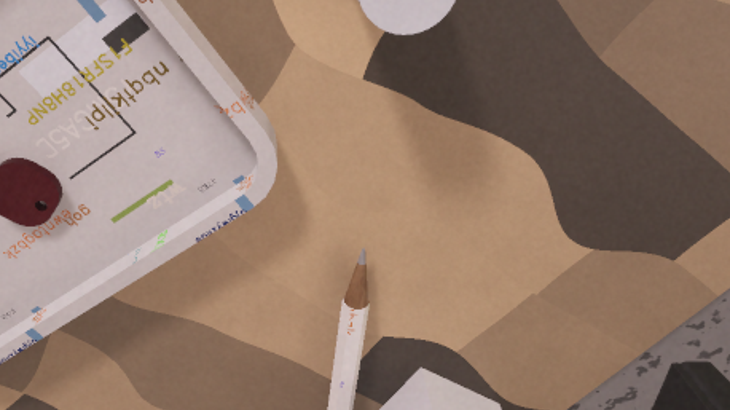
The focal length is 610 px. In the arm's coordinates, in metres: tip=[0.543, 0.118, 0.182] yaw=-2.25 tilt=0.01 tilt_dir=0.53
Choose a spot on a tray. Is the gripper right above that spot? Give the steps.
Tray: pixel (0, 85)
Spot straight below the gripper: (273, 90)
Gap right in the image: about -0.082 m
Gap up in the image: about 0.002 m
Image right, in the arm's axes = (cos(yaw), sin(yaw)) = (cos(-2.25), sin(-2.25)) = (-0.628, -0.778)
Image up, in the arm's axes = (-sin(yaw), cos(yaw)) = (0.778, -0.628)
Move = gap right * image right + gap up * image up = -0.082 * (-0.628, -0.778) + 0.002 * (0.778, -0.628) = (0.053, 0.063) m
Goal = tip + move = (0.543, 0.118) + (0.053, 0.063) = (0.596, 0.181) m
Length of the move = sqrt(0.053^2 + 0.063^2) = 0.082 m
Lined up (within 0.02 m)? 0.082 >= 0.02, so no
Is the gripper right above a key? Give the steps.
Key: pixel (2, 182)
Spot straight below the gripper: (273, 90)
Gap right in the image: about -0.086 m
Gap up in the image: about -0.030 m
Image right, in the arm's axes = (cos(yaw), sin(yaw)) = (cos(-2.25), sin(-2.25)) = (-0.628, -0.778)
Image up, in the arm's axes = (-sin(yaw), cos(yaw)) = (0.778, -0.628)
Move = gap right * image right + gap up * image up = -0.086 * (-0.628, -0.778) + (-0.030) * (0.778, -0.628) = (0.031, 0.086) m
Goal = tip + move = (0.543, 0.118) + (0.031, 0.086) = (0.574, 0.204) m
Length of the move = sqrt(0.031^2 + 0.086^2) = 0.091 m
Lined up (within 0.02 m)? 0.091 >= 0.02, so no
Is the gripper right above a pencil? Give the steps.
Pencil: pixel (345, 378)
Spot straight below the gripper: (273, 90)
Gap right in the image: about 0.028 m
Gap up in the image: about -0.113 m
Image right, in the arm's axes = (cos(yaw), sin(yaw)) = (cos(-2.25), sin(-2.25)) = (-0.628, -0.778)
Image up, in the arm's axes = (-sin(yaw), cos(yaw)) = (0.778, -0.628)
Move = gap right * image right + gap up * image up = 0.028 * (-0.628, -0.778) + (-0.113) * (0.778, -0.628) = (-0.105, 0.049) m
Goal = tip + move = (0.543, 0.118) + (-0.105, 0.049) = (0.438, 0.167) m
Length of the move = sqrt((-0.105)^2 + 0.049^2) = 0.116 m
Lined up (within 0.02 m)? 0.116 >= 0.02, so no
